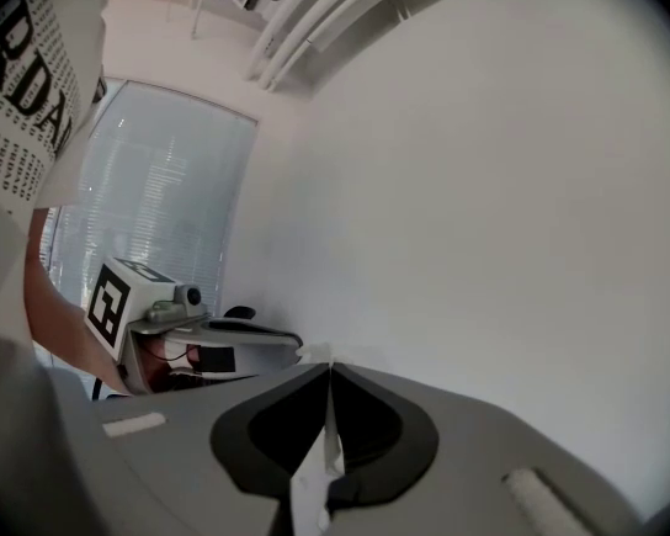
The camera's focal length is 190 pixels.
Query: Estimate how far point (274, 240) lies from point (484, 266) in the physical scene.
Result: 119.5 cm
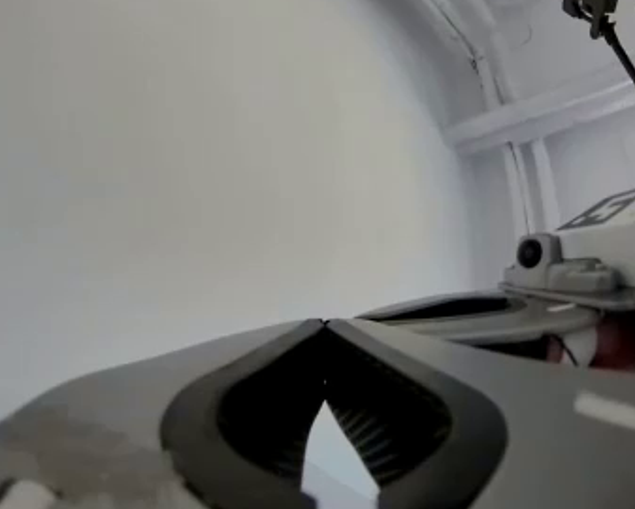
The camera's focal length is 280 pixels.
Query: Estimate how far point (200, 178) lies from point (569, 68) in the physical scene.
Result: 234.3 cm
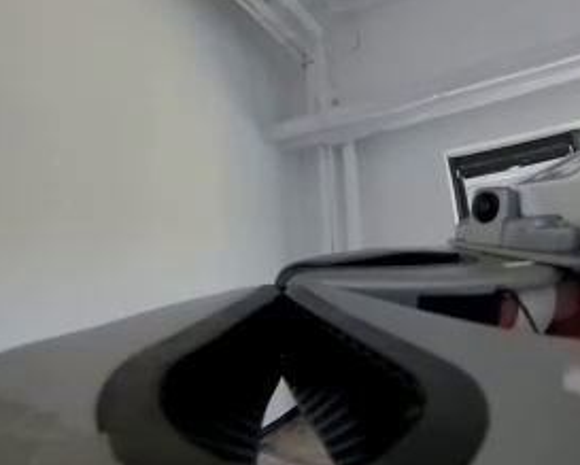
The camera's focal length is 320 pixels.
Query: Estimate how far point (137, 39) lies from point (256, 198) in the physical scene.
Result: 127.8 cm
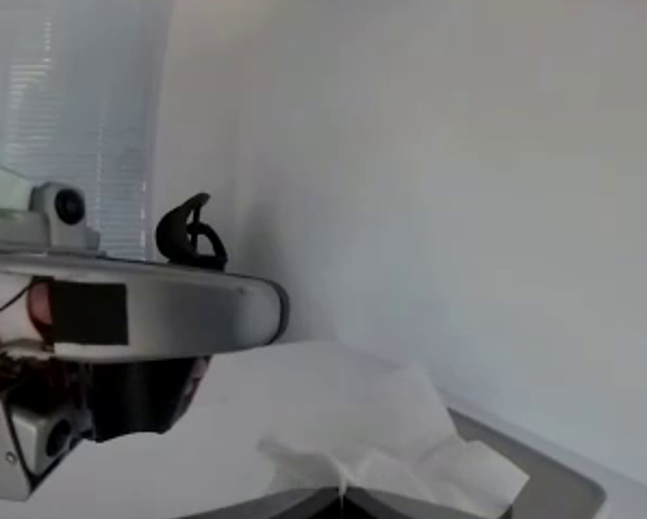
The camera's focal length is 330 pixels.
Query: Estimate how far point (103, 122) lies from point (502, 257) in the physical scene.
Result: 126.2 cm
